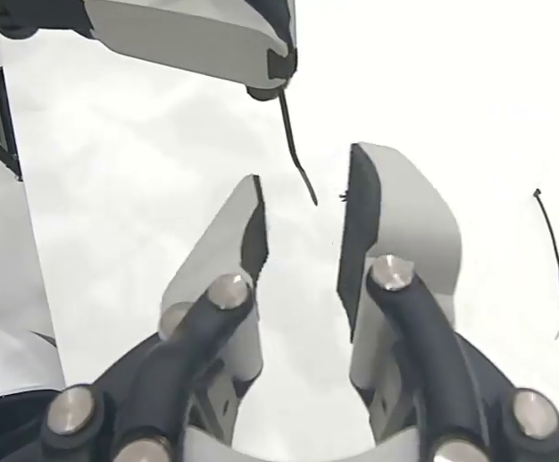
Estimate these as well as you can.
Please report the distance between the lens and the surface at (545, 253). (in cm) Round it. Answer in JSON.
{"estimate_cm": 26}
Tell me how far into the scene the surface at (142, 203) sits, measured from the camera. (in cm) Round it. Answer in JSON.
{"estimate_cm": 31}
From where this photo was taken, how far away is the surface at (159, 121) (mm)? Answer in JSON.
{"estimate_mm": 333}
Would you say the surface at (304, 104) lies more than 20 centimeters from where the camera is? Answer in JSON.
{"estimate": true}
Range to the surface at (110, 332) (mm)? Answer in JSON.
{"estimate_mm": 273}
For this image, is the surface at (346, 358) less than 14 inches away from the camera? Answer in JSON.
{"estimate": true}
